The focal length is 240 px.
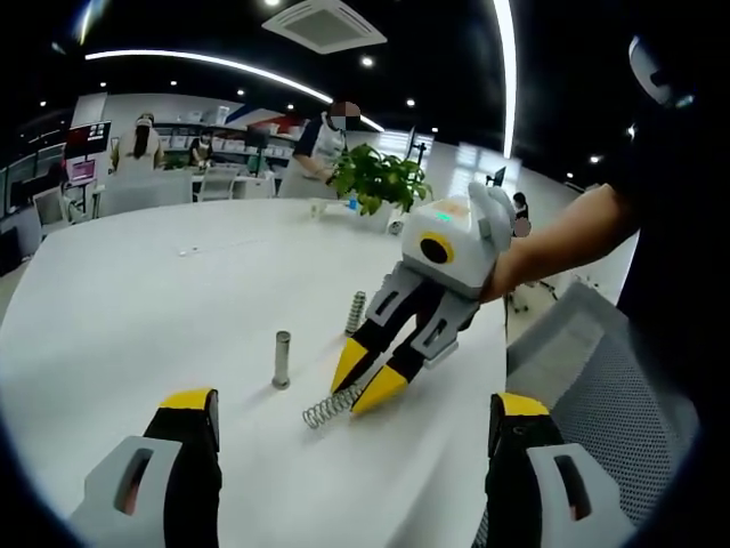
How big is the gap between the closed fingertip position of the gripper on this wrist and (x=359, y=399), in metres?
0.061

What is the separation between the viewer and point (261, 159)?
352.4 centimetres

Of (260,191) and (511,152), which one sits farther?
(511,152)

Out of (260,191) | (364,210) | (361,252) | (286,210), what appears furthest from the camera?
(260,191)

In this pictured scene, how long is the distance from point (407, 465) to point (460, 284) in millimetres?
149

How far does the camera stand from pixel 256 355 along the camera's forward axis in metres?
0.223

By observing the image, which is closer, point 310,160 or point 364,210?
point 364,210

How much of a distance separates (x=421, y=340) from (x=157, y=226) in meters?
0.740

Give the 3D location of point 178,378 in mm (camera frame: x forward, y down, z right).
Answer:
(162, 87, -166)

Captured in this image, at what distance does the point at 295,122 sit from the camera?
4.752 metres

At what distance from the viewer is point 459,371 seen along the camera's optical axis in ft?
0.874

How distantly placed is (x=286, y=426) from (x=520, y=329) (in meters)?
2.814

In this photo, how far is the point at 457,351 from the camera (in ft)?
1.005

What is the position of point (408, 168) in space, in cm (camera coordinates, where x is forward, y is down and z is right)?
(80.4, -42.0, 17.8)

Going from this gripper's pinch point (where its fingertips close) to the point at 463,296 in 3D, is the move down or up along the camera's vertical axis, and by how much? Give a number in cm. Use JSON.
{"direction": "up", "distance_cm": 4.8}

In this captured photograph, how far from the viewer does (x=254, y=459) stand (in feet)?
0.412

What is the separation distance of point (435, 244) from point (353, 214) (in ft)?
3.650

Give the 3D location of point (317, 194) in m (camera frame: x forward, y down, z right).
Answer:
(1.495, -0.578, -0.279)

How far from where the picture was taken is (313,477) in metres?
0.125

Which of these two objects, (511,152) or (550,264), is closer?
(550,264)

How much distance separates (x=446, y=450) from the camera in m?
0.162

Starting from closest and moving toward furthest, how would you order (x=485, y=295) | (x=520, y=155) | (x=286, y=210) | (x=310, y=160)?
1. (x=485, y=295)
2. (x=286, y=210)
3. (x=310, y=160)
4. (x=520, y=155)

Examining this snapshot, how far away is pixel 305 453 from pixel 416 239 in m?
0.180

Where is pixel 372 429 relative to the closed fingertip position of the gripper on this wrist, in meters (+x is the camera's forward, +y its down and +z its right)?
(0.060, 0.065, 0.007)

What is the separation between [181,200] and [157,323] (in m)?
1.007

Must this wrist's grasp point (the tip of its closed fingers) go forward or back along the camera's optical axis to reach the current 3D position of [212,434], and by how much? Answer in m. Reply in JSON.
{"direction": "back", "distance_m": 0.048}

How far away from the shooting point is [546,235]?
0.210 m
